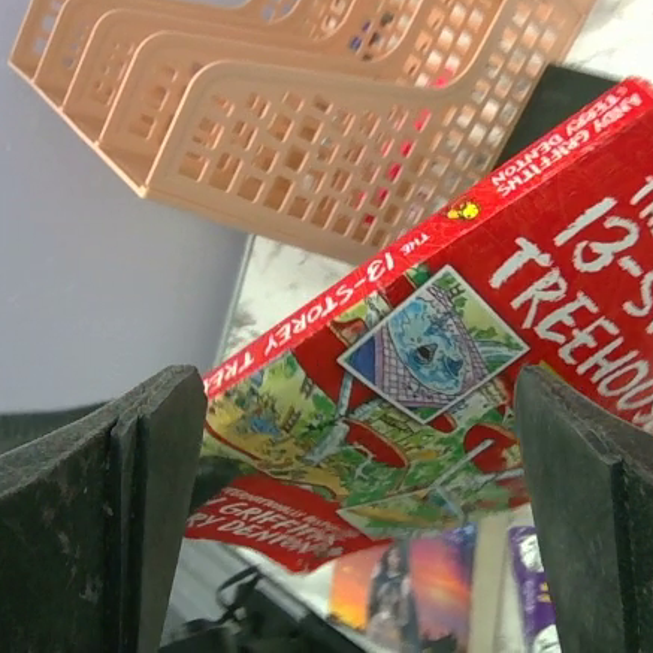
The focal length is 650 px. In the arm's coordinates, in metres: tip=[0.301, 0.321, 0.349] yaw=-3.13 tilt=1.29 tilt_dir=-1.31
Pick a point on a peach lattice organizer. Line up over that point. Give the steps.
Peach lattice organizer: at (313, 144)
Where the gripper would land: (466, 403)
Gap right in the picture ≈ -0.164 m
Gap up in the picture ≈ 0.192 m
Picture right, in the arm's axes = (cos(yaw), sin(yaw)) = (cos(-3.13), sin(-3.13)) = (-1.000, -0.012)
Picture up, in the arm's axes = (-sin(yaw), cos(yaw)) = (0.012, -1.000)
Move = gap right × picture right + gap up × picture up = -0.164 × (-1.000, -0.012) + 0.192 × (0.012, -1.000) = (0.166, -0.190) m
Target = tip + move = (0.301, 0.321) + (0.166, -0.190) = (0.467, 0.131) m
Distance to move = √(0.166² + (-0.190)²) = 0.252 m
Lined up already (within 0.02 m)? 0.252 ≥ 0.02, so no
